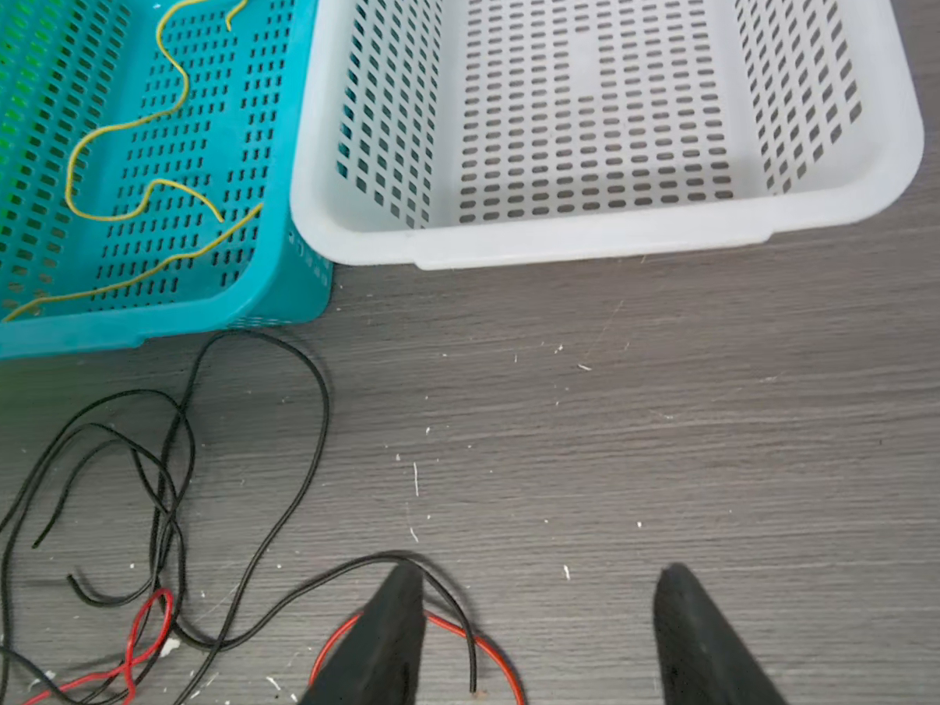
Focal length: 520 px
Aiming the end effector at the white basket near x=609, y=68 requires, in the camera image, a move up.
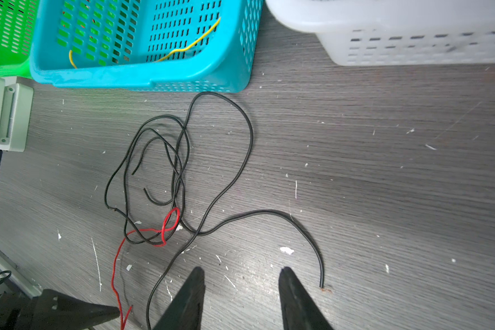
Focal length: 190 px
Aiming the end effector at the white basket near x=390, y=19 requires, in the camera image, a move up.
